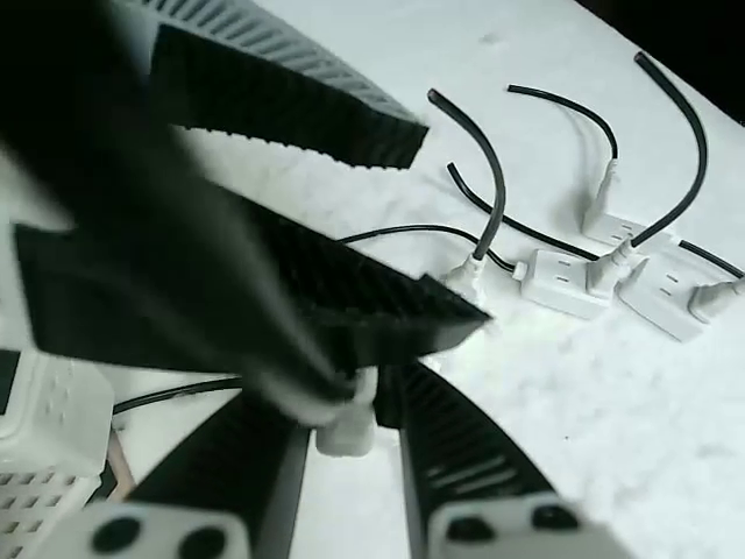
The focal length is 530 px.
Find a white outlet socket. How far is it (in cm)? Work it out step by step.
Pixel: (552, 278)
Edges: (555, 309), (573, 256)
Apparent size = sqrt((573 - 555)**2 + (309 - 256)**2) = 56 px
Real size ~ 3.4 cm
Depth = focal length * real size / apparent size = 530 * 3.4 / 56 = 32.2 cm
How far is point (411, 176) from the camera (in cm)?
36.9
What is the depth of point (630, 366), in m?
0.301
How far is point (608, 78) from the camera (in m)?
0.440
